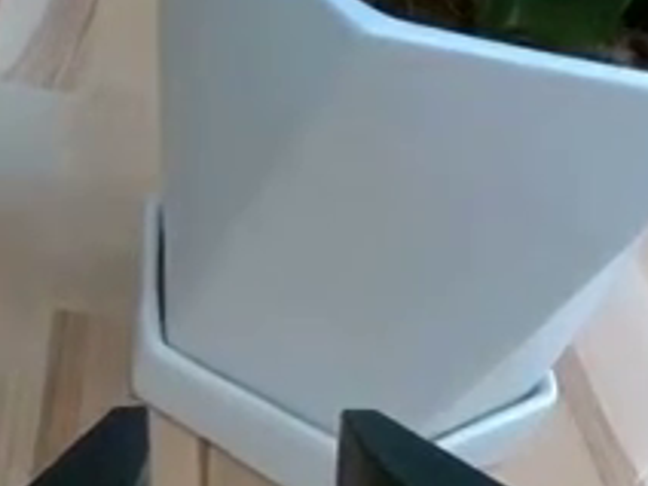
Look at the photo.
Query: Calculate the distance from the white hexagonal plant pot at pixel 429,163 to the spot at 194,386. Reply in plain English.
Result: The actual distance between the white hexagonal plant pot at pixel 429,163 and the spot at 194,386 is close to 100 mm.
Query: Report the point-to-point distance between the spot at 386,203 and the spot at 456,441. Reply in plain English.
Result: The 3D distance between the spot at 386,203 and the spot at 456,441 comes to 86 mm.
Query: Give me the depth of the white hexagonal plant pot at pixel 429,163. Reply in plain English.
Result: The white hexagonal plant pot at pixel 429,163 is at a depth of 196 mm.
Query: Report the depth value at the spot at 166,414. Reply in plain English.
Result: The distance between the lens and the spot at 166,414 is 272 mm.
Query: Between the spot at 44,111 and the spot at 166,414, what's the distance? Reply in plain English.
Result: The direct distance between the spot at 44,111 and the spot at 166,414 works out to 156 mm.
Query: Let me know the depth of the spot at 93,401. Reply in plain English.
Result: The spot at 93,401 is at a depth of 270 mm.
